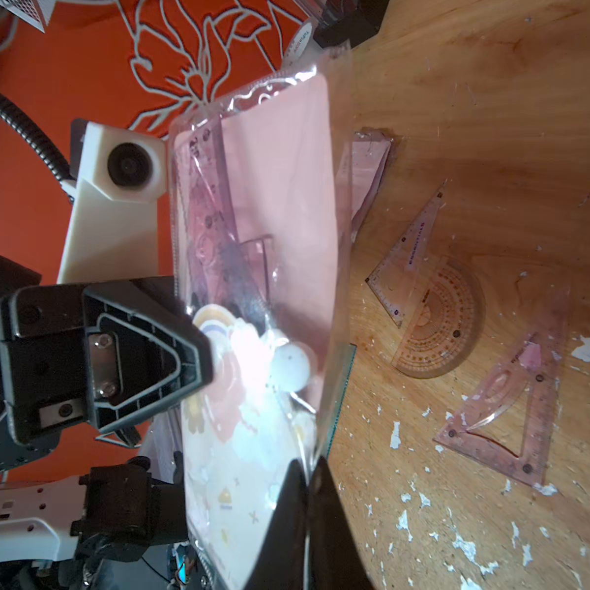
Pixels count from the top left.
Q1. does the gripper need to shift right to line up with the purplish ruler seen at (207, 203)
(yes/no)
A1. No.

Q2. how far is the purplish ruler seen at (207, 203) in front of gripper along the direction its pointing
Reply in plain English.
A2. 63 mm ahead.

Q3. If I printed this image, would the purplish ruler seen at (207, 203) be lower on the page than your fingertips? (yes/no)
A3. No.

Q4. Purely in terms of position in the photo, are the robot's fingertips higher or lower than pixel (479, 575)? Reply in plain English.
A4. The robot's fingertips are higher in the photo.

